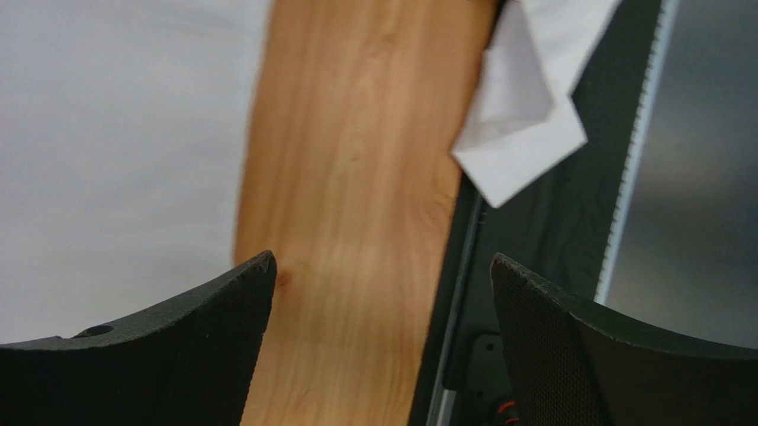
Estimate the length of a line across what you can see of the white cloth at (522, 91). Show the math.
True size ≈ 7.6 cm
Endpoints: (480, 78), (574, 109)
Size in the image = √((574 - 480)² + (109 - 78)²) = 99 px
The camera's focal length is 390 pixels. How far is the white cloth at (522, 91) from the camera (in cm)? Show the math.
Distance = focal length × true size / size in the image = 390 × 7.6 / 99 = 29.9 cm
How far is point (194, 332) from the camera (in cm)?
8.6
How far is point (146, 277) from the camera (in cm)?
25.1
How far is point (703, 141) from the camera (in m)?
0.33
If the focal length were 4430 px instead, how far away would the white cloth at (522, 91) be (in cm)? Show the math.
Distance = focal length × true size / size in the image = 4430 × 7.6 / 99 = 340.1 cm
